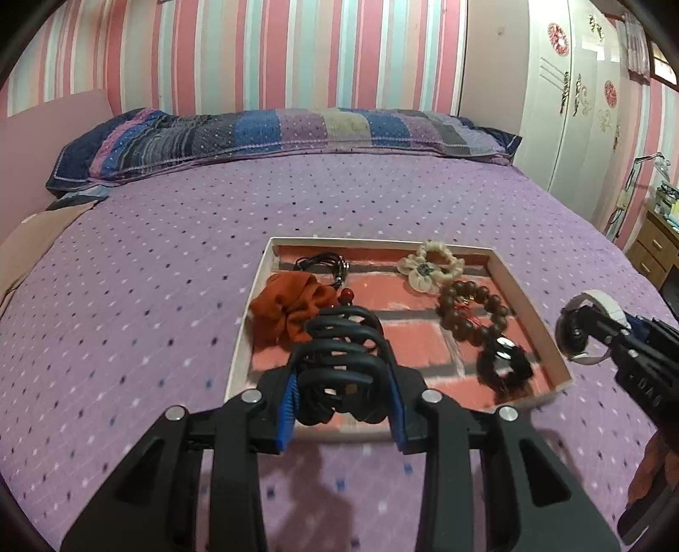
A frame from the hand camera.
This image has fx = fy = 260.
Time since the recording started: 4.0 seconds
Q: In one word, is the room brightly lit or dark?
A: Bright
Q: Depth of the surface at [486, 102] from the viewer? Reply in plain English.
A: From the lens, the surface at [486, 102] is about 1097 mm away.
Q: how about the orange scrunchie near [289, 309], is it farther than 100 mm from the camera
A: Yes.
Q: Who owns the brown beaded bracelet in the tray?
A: I can't tell from the photo who owns the bracelet.
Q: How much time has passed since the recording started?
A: 4.0 seconds have passed since the recording started.
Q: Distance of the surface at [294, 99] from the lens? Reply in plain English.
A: The depth of the surface at [294, 99] is 1221 mm.
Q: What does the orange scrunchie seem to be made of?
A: Soft fabric
